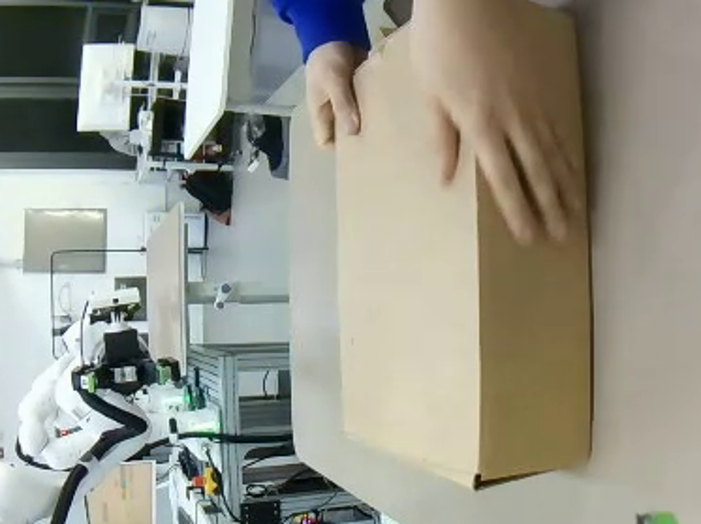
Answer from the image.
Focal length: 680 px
**How far does the camera sit from the box near <461, 312>?**
approximately 46 cm

**How far away from the viewer does the point at <585, 493> sit?**
approximately 47 cm

**From this vantage point, how far off is the point at <47, 138>?**
approximately 544 cm

**What is the distance between the camera and the point at <106, 30>?**
approximately 559 cm

**Camera-wise, the point at <128, 145> or the point at <487, 139>, which is closer?**
the point at <487, 139>

**Looking at this photo, would you say the point at <239, 432> is nearer to the camera than the point at <305, 128>? Return a boolean.**
false

**Measure how far the point at <239, 432> and the box near <461, 312> are from each other.**
approximately 206 cm

**If I drew a straight line from the point at <47, 138> to the point at <128, 145>, how long would it be?**
approximately 112 cm

